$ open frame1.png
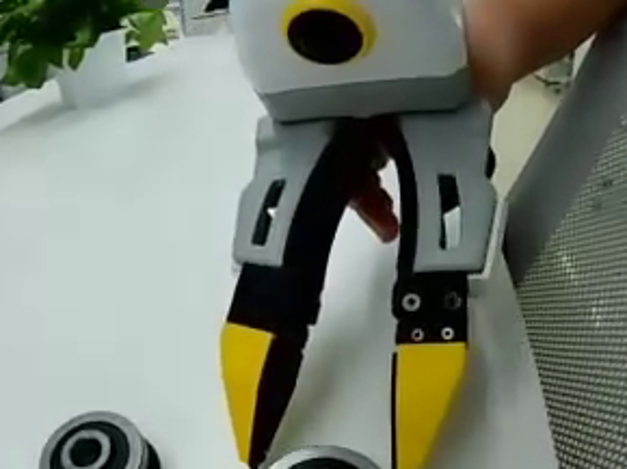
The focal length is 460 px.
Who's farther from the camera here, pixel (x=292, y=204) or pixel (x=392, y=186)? Farther: pixel (x=392, y=186)
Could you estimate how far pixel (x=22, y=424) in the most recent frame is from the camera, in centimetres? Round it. It's roughly 16 centimetres from the lens.
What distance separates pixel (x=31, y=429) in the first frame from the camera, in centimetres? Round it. Depth: 16 centimetres.
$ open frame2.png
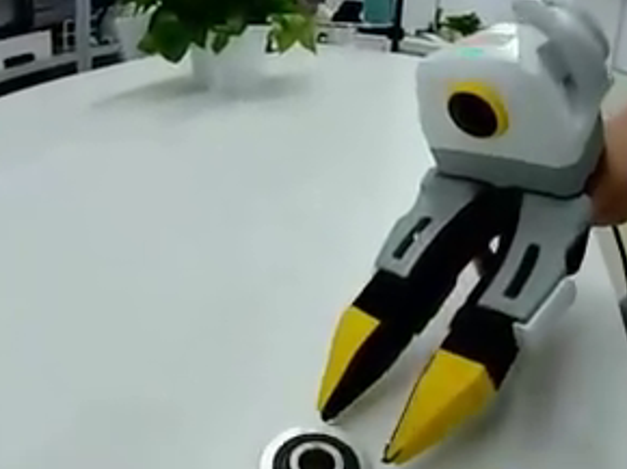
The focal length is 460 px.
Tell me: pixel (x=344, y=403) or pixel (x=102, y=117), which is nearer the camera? That's pixel (x=344, y=403).
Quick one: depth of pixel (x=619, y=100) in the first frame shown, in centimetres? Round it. The depth is 21 centimetres.
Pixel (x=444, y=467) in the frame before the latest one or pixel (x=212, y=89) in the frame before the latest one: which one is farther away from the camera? The farther one is pixel (x=212, y=89) in the frame before the latest one.
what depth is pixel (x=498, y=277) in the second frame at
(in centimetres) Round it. It's about 17 centimetres away.
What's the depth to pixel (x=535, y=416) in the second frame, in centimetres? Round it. 19 centimetres.
